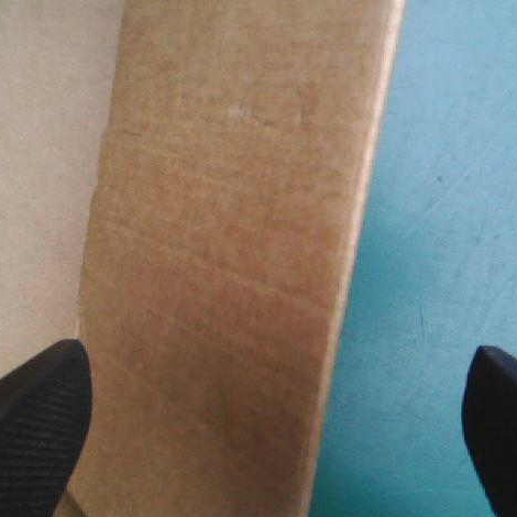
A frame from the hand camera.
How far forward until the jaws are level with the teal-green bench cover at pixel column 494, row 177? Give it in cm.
10.0 centimeters
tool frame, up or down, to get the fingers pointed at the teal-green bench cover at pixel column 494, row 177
up
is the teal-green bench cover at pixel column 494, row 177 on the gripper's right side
yes
